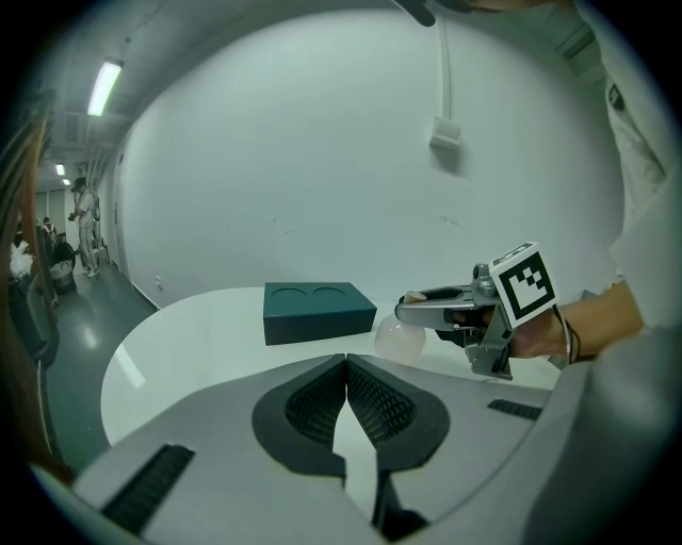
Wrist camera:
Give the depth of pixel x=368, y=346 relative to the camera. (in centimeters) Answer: 34.0
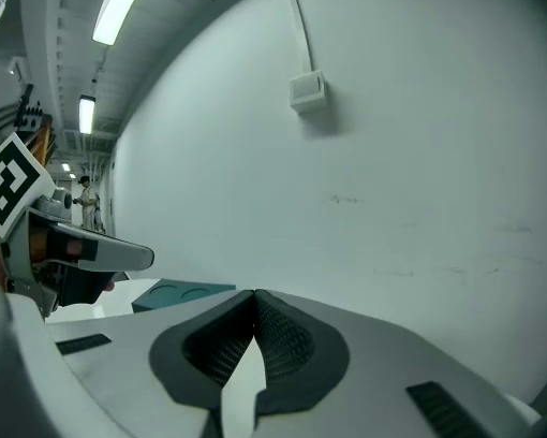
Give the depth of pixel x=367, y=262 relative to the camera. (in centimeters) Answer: 33.5
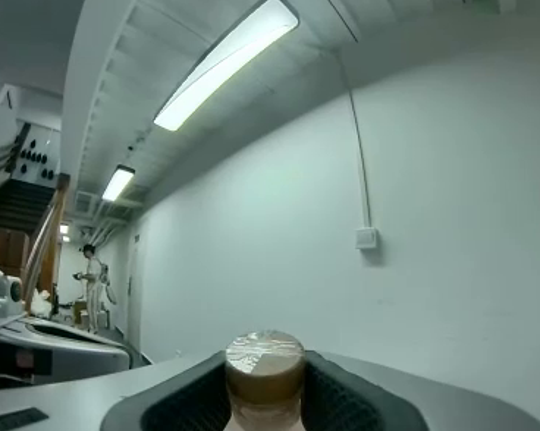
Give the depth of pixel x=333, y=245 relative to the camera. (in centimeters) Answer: 104.6
